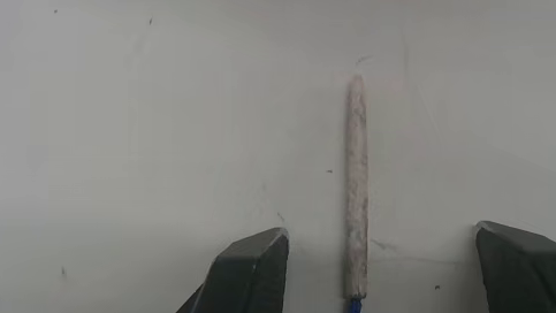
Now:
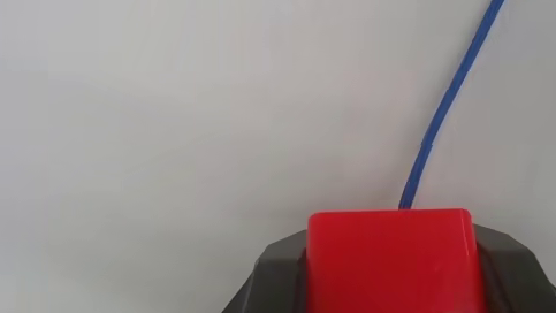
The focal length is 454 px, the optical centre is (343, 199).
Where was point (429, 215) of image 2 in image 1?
moved
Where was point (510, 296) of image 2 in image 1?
on the gripper
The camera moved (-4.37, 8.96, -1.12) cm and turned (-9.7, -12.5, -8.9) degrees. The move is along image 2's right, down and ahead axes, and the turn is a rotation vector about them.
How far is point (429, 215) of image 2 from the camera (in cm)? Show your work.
Match in image 1: it moved, so can't triangulate
Estimated depth: about 7.8 cm
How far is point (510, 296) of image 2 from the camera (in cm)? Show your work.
Match in image 1: it moves with the camera, so can't triangulate
Estimated depth: about 6.7 cm
